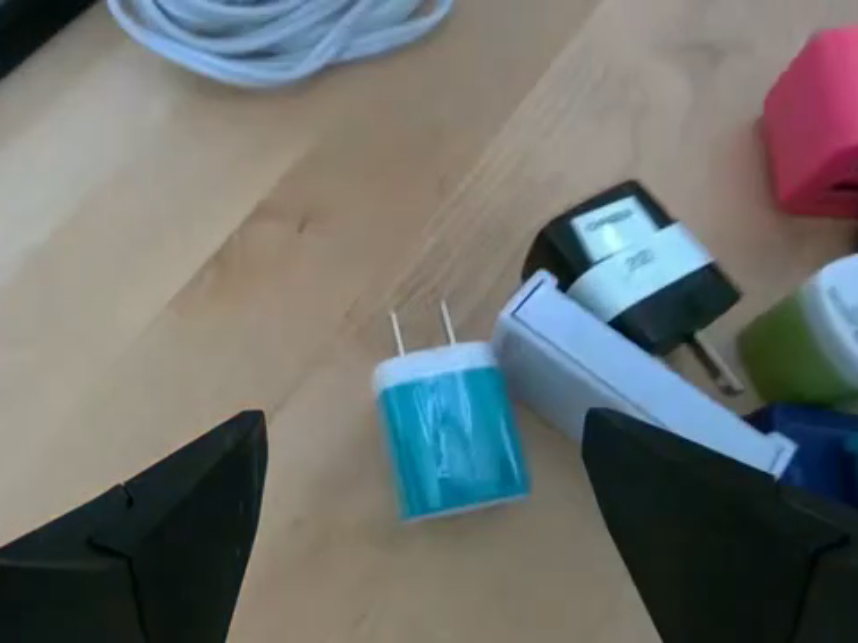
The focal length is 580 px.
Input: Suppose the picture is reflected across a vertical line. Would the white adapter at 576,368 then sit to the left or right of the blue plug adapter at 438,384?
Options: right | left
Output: left
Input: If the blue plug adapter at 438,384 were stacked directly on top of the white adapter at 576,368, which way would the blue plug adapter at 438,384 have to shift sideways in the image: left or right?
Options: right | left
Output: right
